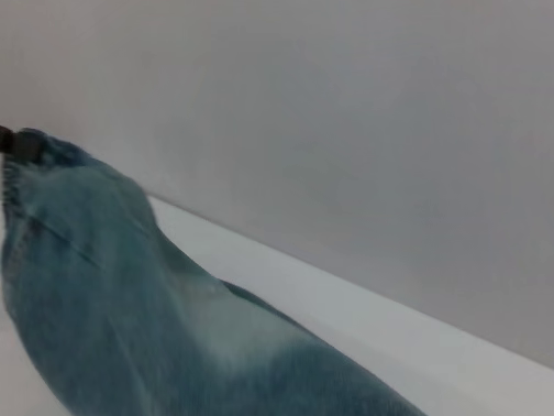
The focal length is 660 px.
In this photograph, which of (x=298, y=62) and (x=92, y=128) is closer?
(x=298, y=62)

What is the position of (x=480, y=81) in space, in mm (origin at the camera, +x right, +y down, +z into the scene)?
(137, -84, 444)

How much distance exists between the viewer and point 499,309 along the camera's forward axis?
0.511 meters

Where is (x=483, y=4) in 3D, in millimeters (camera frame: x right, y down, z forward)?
(131, -129, 420)

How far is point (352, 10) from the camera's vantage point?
488 mm

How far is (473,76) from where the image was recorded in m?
0.446

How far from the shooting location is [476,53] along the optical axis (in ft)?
1.433

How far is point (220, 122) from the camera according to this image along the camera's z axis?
646 mm

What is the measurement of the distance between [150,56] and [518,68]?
38.5 cm

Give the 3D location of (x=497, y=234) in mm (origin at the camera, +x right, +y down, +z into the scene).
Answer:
(161, 20, 486)

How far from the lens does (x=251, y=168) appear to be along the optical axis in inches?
25.33

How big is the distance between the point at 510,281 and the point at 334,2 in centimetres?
24.5

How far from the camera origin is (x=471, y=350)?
51.5 cm

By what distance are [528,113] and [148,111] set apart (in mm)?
419

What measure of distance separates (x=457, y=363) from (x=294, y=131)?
0.765ft

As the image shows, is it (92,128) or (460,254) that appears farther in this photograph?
(92,128)

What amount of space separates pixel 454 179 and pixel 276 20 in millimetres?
193

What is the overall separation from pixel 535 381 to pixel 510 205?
12.7 centimetres

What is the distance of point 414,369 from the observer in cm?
49.9

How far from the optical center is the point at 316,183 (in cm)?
59.0
